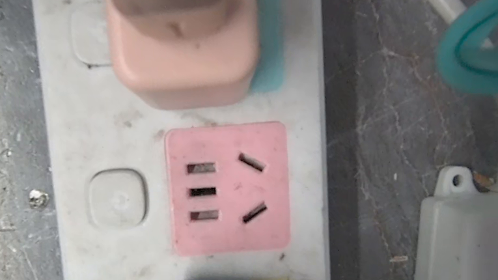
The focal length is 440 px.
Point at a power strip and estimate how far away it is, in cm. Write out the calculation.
Location: (104, 130)
Edges: (49, 150), (322, 120)
Size in the image = √((322 − 49)² + (150 − 120)²) = 275 px
Real size ≈ 7.7 cm
Depth = focal length × real size ÷ size in the image = 440 × 7.7 ÷ 275 = 12.3 cm
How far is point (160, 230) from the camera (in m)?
0.125
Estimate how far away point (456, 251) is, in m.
0.133
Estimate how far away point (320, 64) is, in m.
0.122
